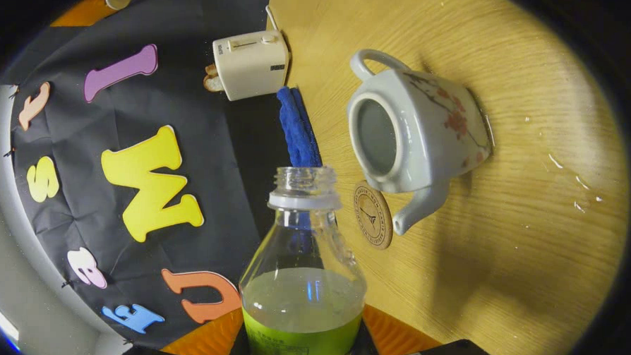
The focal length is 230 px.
Query: Is the spot at pixel 274,308 nearer than 10 centimeters to the camera or not?
Result: Yes.
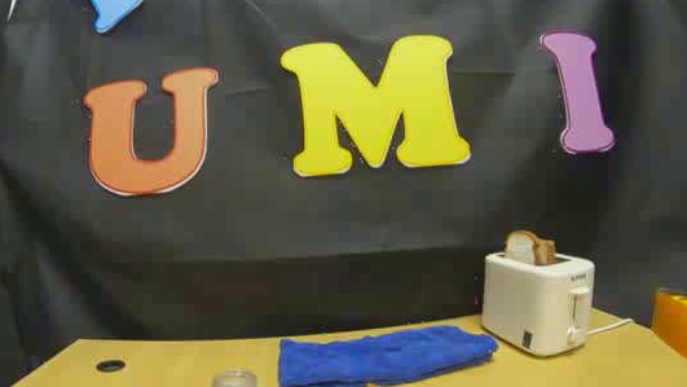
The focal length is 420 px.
Query: Is the spot at pixel 88,361 nearer than 30 centimeters to the camera or not?
Result: No.
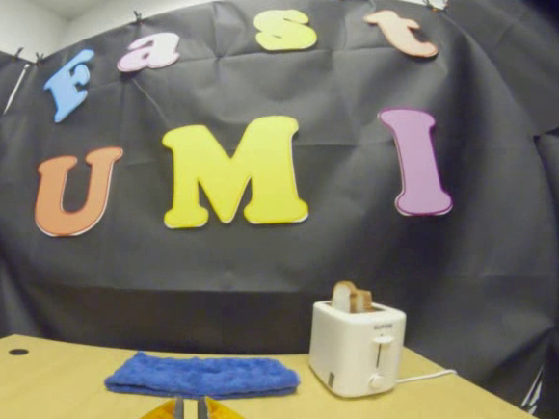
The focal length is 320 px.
Query: Is the spot at pixel 277,220 nearer than 30 centimeters to the camera or not?
Result: No.
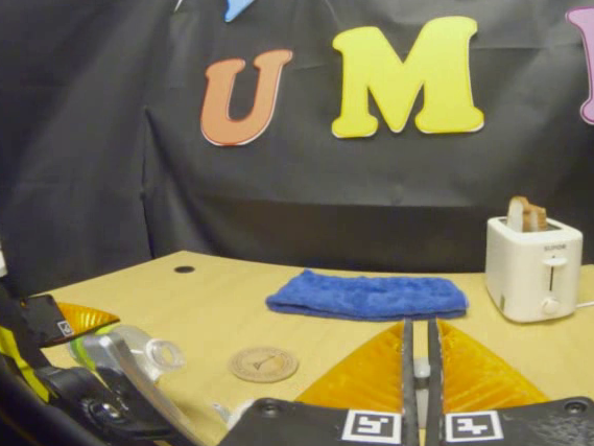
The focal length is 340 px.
Query: Is the spot at pixel 309,4 nearer than 200 centimeters to the camera or not?
Result: Yes.
